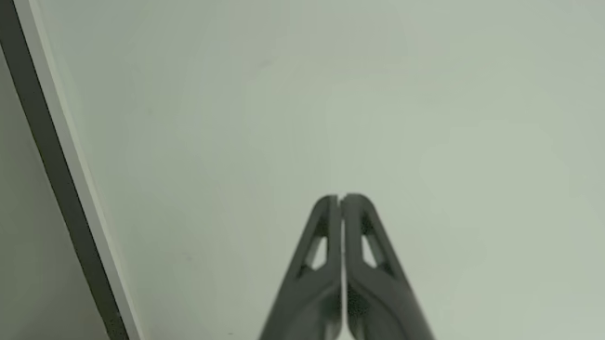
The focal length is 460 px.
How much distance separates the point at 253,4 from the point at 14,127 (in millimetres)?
409

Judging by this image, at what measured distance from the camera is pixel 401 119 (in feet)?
2.15

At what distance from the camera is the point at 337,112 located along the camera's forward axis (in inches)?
26.02

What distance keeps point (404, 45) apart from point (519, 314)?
1.798ft

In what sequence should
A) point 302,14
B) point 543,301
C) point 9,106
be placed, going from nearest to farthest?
point 302,14
point 9,106
point 543,301

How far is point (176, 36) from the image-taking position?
2.073 ft

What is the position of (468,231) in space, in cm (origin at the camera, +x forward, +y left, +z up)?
(73.6, -27.6, -10.3)

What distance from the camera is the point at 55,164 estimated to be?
0.75 meters

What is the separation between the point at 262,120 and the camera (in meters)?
0.68

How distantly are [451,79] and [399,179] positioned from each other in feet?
0.57

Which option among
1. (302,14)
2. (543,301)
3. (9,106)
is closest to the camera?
(302,14)

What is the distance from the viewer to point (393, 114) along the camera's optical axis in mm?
653

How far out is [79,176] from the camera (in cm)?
75.0

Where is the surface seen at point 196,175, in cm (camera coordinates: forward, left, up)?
(73.8, 16.8, -0.8)

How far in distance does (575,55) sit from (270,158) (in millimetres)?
454

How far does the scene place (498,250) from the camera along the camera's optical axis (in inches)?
29.33

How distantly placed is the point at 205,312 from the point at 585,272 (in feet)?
2.29

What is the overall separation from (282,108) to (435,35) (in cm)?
23.6

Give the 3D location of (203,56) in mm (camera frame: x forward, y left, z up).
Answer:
(641, 137, 158)

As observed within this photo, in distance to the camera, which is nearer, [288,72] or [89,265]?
[288,72]

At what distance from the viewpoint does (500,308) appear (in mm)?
807

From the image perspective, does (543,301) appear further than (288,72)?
Yes

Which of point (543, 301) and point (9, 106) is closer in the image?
point (9, 106)
